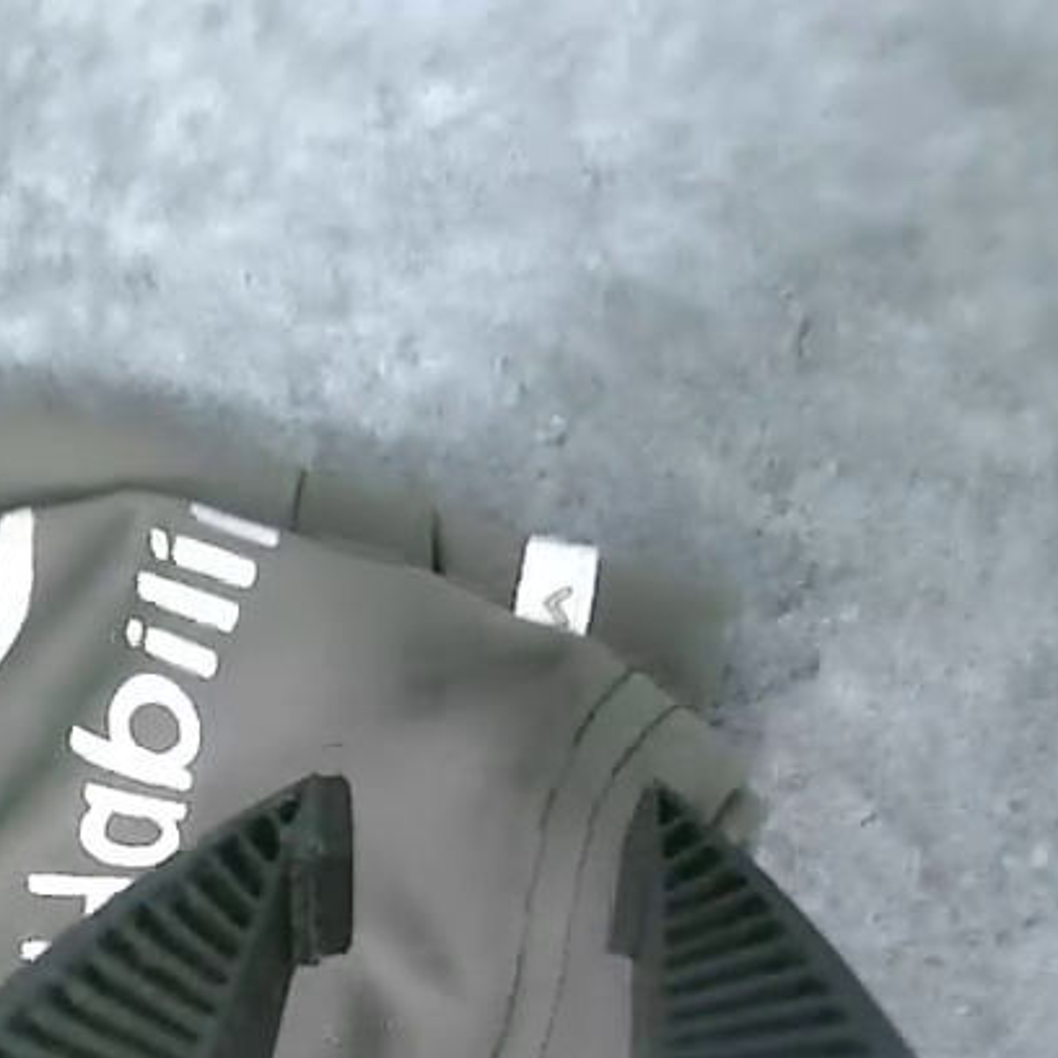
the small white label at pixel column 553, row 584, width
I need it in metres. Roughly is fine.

~0.01 metres

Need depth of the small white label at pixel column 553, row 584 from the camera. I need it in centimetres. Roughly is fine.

~16 centimetres

